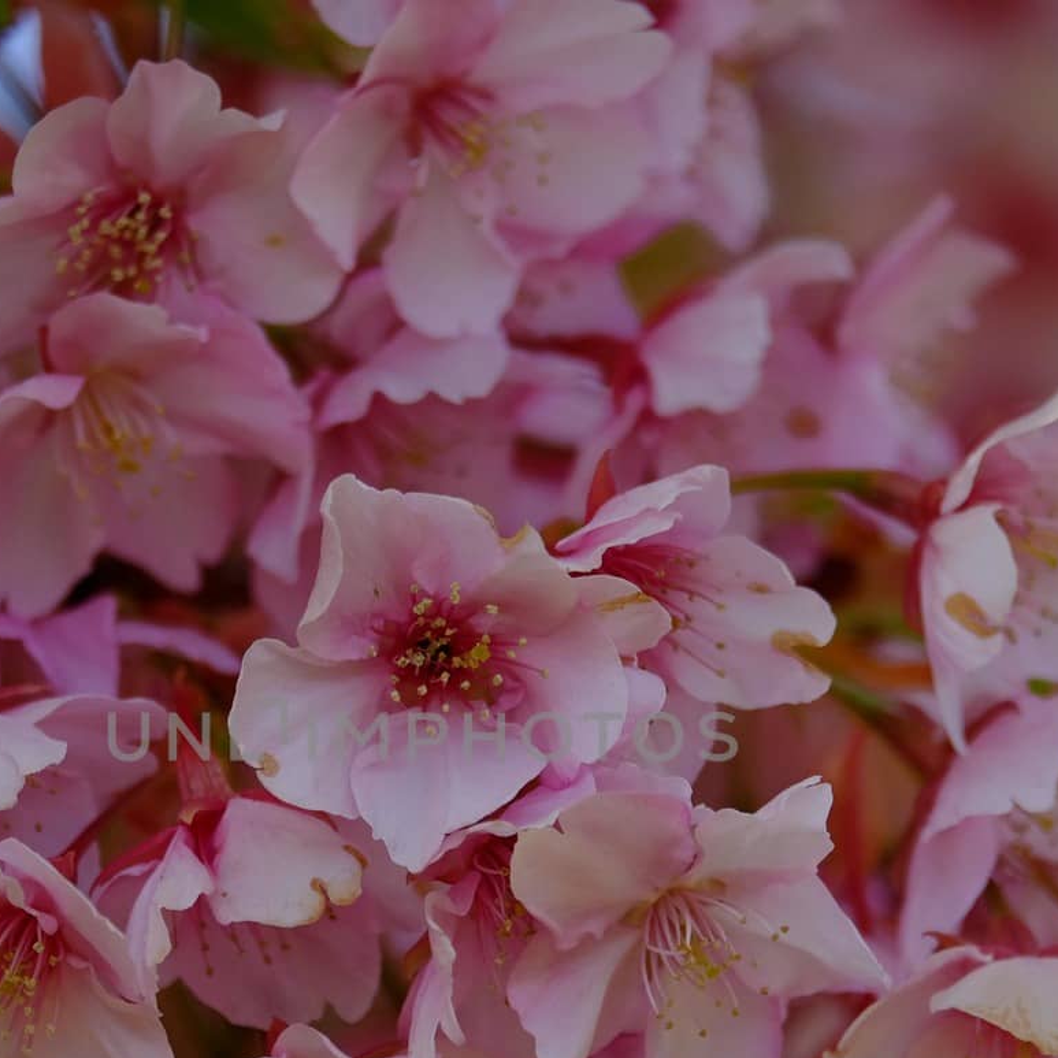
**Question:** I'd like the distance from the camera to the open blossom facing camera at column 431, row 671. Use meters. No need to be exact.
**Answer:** 0.24m

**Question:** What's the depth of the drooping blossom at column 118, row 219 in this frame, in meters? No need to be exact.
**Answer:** 0.26m

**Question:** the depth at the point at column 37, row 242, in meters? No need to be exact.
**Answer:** 0.26m

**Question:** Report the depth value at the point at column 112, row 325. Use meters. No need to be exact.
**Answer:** 0.25m

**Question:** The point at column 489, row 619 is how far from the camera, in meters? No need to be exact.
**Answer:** 0.24m

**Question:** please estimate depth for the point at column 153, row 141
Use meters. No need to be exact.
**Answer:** 0.26m

